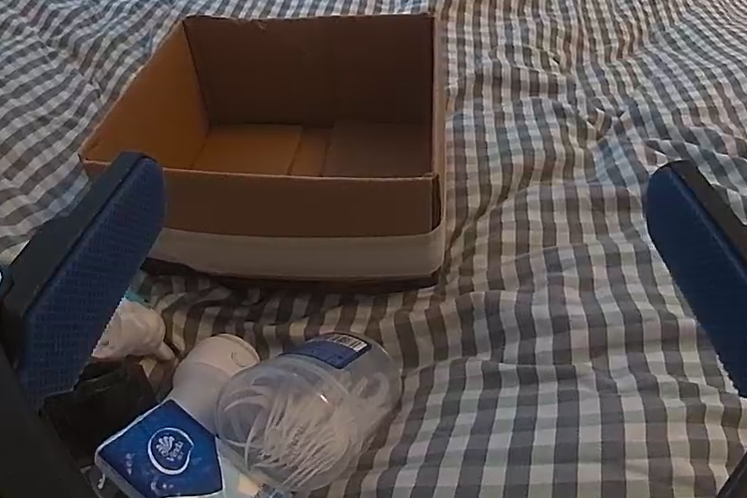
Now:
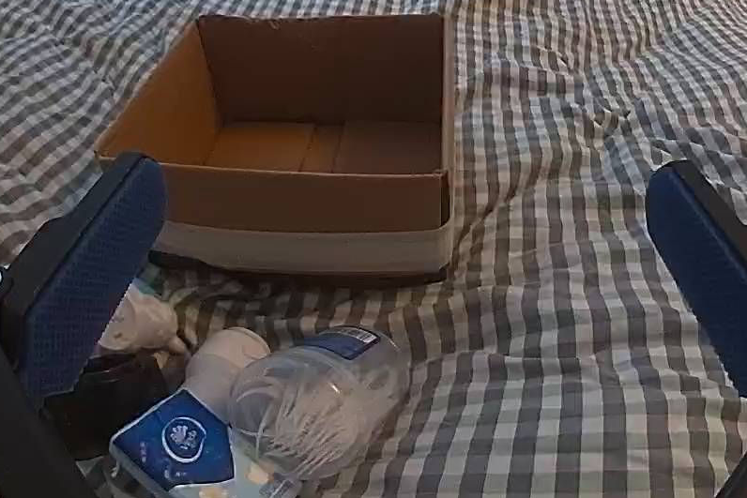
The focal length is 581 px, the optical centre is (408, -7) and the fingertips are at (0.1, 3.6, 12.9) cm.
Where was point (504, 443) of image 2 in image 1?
[499, 453]
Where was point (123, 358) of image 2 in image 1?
[110, 366]
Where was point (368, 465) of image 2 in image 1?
[359, 476]
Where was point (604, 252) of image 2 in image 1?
[599, 255]
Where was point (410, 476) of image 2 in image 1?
[403, 488]
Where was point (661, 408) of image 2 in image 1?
[659, 416]
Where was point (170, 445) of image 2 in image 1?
[156, 456]
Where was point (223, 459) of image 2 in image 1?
[211, 470]
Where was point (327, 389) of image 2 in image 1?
[317, 400]
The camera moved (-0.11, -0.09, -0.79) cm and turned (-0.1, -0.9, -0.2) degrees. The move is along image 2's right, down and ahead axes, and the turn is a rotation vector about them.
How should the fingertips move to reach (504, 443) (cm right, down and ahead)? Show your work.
Match in image 1: (499, 453)
Lens distortion: too large to triangulate
Depth by eye ≈ 19.0 cm
Right of the camera ≈ 4.1 cm
Down from the camera ≈ 19.2 cm
From the fingertips = (right, down, depth) − fingertips = (4.1, 19.2, 19.0) − (0.1, 3.6, 12.9) = (4.0, 15.6, 6.1) cm
Is that point where the fingertips would close? no
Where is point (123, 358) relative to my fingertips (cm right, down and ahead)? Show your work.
Match in image 1: (110, 366)
Lens distortion: too large to triangulate
Depth by eye ≈ 23.9 cm
Right of the camera ≈ -15.4 cm
Down from the camera ≈ 19.7 cm
From the fingertips = (right, down, depth) − fingertips = (-15.4, 19.7, 23.9) − (0.1, 3.6, 12.9) = (-15.5, 16.1, 11.0) cm
Is that point where the fingertips would close? no
